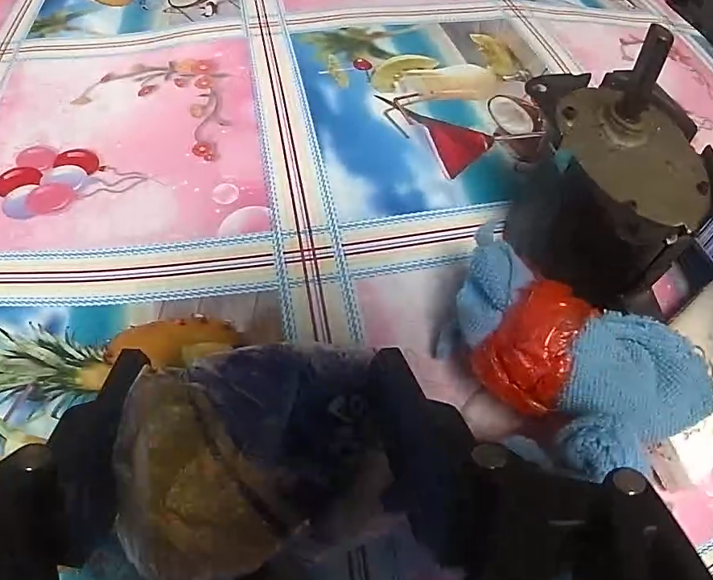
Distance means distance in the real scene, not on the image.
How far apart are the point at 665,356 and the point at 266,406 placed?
0.104 m

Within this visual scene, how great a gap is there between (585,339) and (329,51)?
18.1cm

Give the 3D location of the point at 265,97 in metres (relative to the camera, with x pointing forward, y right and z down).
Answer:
(0.203, -0.038, -0.084)

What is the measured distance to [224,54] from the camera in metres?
0.216

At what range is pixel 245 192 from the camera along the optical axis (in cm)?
17.6

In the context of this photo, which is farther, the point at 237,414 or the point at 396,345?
the point at 396,345

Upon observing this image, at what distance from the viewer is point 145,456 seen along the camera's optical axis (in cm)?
9.2

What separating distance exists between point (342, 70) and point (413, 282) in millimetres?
114

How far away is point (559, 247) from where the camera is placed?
0.457 ft

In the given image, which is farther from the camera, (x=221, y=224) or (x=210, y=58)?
(x=210, y=58)

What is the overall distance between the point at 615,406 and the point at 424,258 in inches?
3.28

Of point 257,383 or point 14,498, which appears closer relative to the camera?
point 14,498

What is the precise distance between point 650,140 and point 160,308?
16.4 centimetres

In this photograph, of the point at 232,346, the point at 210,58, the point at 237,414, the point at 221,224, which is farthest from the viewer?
the point at 210,58

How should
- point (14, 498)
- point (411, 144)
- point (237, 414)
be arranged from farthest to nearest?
1. point (411, 144)
2. point (237, 414)
3. point (14, 498)

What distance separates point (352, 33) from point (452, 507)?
0.227 m

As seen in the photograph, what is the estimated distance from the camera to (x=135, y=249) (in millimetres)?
159

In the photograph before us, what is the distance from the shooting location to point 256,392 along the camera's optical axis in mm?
103

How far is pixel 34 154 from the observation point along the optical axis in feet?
0.557

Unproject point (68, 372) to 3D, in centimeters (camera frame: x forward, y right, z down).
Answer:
(13.3, -8.8, 2.8)

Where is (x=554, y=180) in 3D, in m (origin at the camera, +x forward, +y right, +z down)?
(0.130, 0.057, -0.029)

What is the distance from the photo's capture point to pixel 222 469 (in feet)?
0.311

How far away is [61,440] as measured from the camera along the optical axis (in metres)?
0.080
